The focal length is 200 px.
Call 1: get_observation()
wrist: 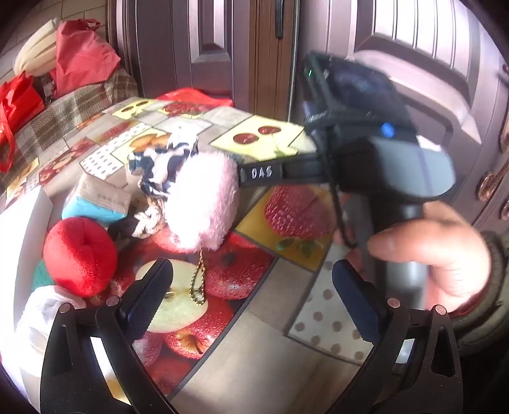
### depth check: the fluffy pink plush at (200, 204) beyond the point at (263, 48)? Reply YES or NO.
NO

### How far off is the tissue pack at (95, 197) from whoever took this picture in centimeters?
11.3 cm

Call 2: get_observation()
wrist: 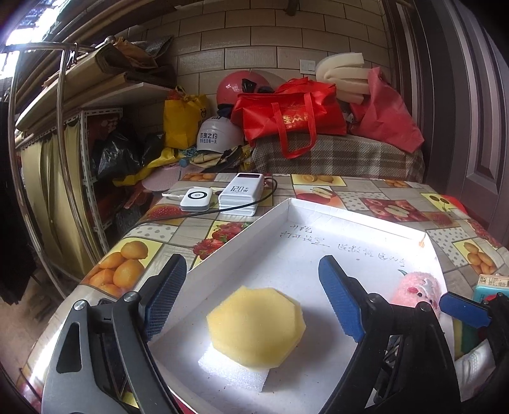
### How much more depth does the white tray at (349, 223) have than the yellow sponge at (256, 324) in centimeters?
17.2 cm

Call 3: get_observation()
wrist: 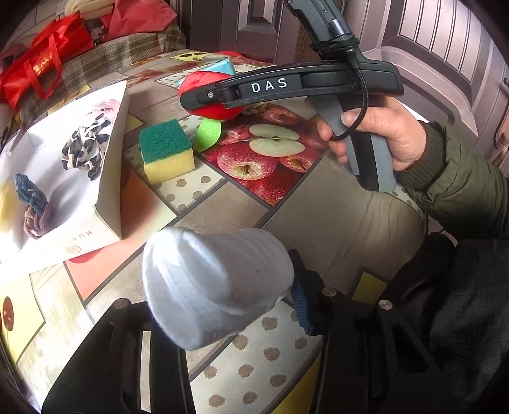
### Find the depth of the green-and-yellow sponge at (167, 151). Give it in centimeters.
14.5 cm

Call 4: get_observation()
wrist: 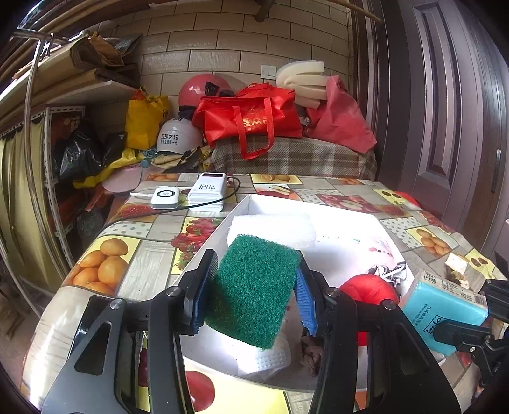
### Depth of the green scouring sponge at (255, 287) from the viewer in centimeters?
9.2 cm

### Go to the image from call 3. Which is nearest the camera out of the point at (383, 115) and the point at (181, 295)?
the point at (181, 295)

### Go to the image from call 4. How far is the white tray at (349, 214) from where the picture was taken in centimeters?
32.3 cm

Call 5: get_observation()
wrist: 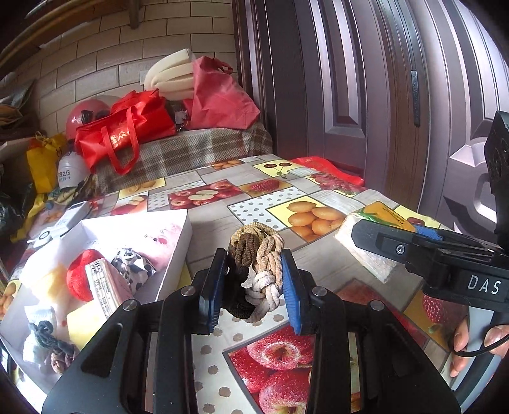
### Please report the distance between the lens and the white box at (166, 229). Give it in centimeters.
24.1 cm

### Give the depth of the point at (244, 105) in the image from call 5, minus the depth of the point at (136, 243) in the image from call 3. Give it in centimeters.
56.1 cm

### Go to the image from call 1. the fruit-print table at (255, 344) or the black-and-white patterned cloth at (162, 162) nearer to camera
the fruit-print table

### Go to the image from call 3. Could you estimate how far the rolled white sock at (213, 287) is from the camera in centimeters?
6.2 cm

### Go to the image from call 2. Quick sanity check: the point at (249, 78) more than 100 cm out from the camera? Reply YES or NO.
NO

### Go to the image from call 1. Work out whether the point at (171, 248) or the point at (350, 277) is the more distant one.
the point at (171, 248)

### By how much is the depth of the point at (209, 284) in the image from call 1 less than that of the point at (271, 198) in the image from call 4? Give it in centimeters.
22.4 cm

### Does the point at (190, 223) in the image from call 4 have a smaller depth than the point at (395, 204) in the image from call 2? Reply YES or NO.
YES

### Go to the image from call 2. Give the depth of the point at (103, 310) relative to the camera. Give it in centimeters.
5.5 cm

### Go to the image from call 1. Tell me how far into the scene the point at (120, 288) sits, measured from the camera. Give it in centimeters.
12.8 cm

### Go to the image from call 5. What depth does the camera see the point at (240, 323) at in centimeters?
16.2 cm

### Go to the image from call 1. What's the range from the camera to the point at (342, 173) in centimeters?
9.6 cm

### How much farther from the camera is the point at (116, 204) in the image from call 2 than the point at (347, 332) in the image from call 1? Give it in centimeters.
76.5 cm

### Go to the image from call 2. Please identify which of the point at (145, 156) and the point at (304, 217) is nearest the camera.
the point at (304, 217)

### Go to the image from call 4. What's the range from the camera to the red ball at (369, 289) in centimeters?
14.0 cm

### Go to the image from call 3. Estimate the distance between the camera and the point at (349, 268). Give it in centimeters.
13.3 cm

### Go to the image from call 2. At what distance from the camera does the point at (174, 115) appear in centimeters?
69.6 cm

